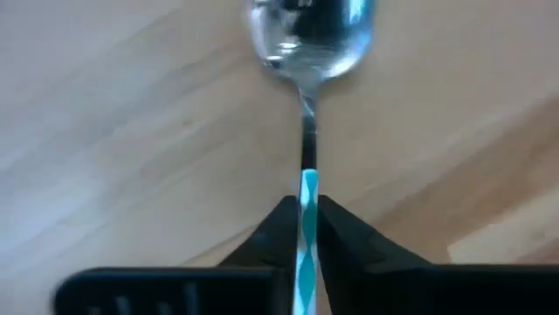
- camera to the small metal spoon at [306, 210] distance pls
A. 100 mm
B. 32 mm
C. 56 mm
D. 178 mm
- A
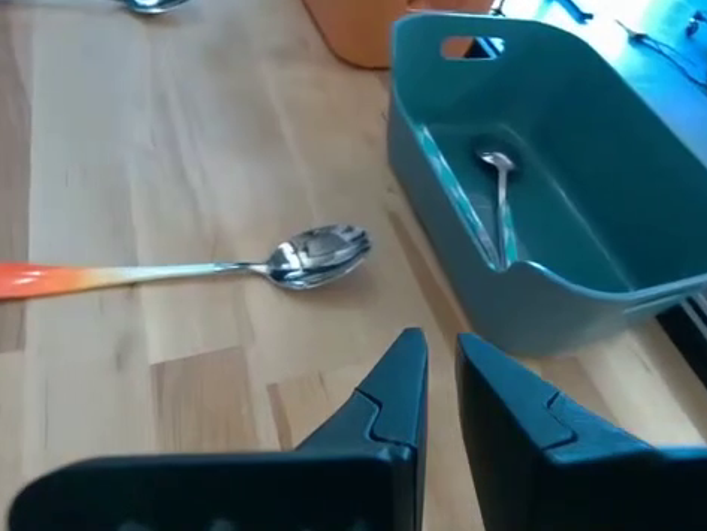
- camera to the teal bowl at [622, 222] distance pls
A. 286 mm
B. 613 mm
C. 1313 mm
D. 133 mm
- A
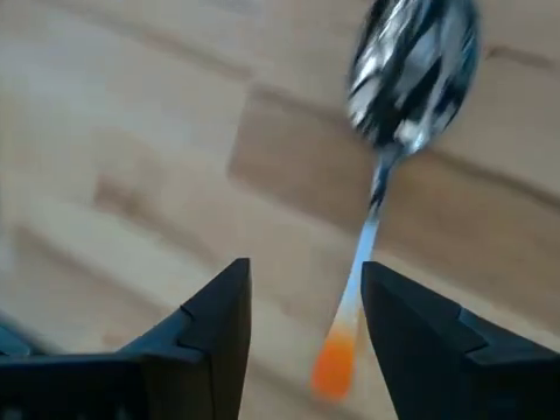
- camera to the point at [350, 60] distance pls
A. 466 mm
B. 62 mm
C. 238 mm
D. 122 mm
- D
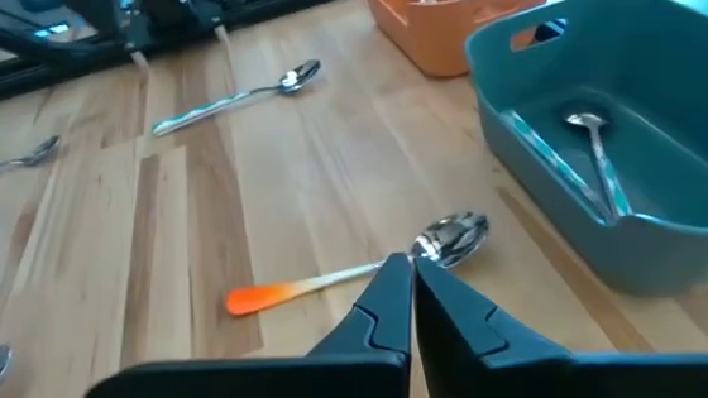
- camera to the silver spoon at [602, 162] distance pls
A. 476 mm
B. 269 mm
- B
